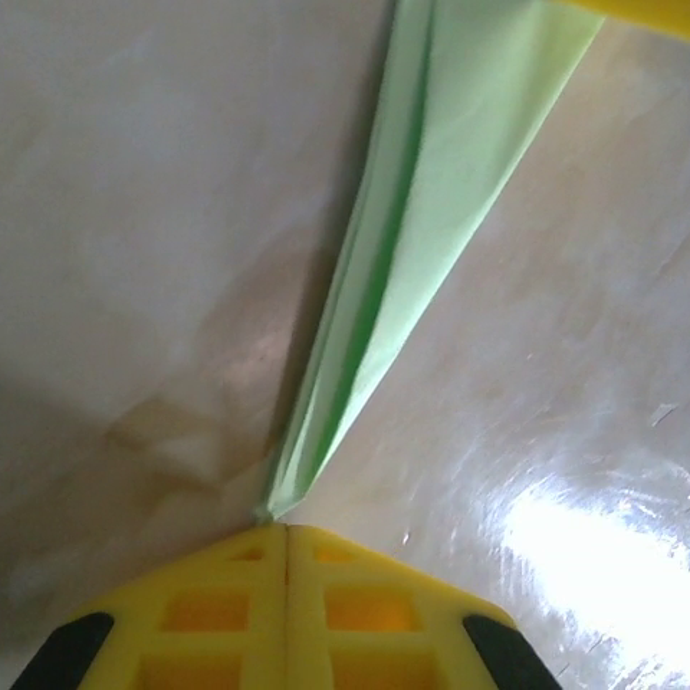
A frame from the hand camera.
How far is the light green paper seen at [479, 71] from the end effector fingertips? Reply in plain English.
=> The gap from the gripper tips to the light green paper seen at [479, 71] is around 3.2 in.
